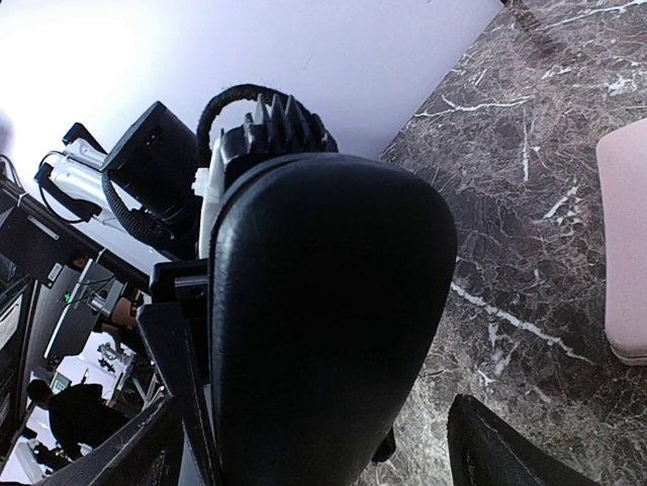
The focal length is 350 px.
Give the range difference of the surface at (568, 272) relative to the surface at (411, 325).
(a) 0.112 m (b) 0.073 m
a
how far away is the surface at (281, 347) from the camera in this shot
(a) 0.080 m (b) 0.163 m (c) 0.039 m
a
From the camera's point of view, is the surface at (253, 369) or the surface at (552, 136) farther away?
(a) the surface at (552, 136) (b) the surface at (253, 369)
a
How far is the surface at (342, 409) away from the surface at (281, 347)?
(a) 0.008 m (b) 0.020 m (c) 0.013 m (d) 0.030 m
d
Estimate depth: the surface at (342, 409).
(a) 0.033 m (b) 0.153 m (c) 0.055 m (d) 0.092 m
d
Find the distance between the surface at (336, 368) and the camera.
(a) 0.121 m (b) 0.171 m (c) 0.061 m (d) 0.086 m
d
From the surface at (411, 325), how far is the surface at (253, 369)?
(a) 0.042 m (b) 0.023 m
a
